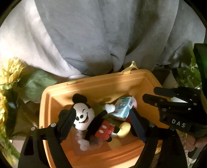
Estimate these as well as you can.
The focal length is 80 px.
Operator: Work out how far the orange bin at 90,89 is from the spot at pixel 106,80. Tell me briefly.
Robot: 41 millimetres
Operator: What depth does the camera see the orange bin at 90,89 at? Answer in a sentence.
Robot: It's 185 millimetres away.
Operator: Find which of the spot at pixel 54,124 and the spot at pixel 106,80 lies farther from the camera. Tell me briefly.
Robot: The spot at pixel 106,80, by depth.
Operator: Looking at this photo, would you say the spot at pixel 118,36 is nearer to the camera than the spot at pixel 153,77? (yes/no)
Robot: Yes
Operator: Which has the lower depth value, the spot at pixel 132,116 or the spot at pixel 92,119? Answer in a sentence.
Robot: The spot at pixel 132,116 is in front.
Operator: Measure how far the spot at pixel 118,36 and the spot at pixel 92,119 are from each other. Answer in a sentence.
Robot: It's about 194 millimetres.
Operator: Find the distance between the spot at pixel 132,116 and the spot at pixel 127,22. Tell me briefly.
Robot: Around 183 millimetres, point to point.
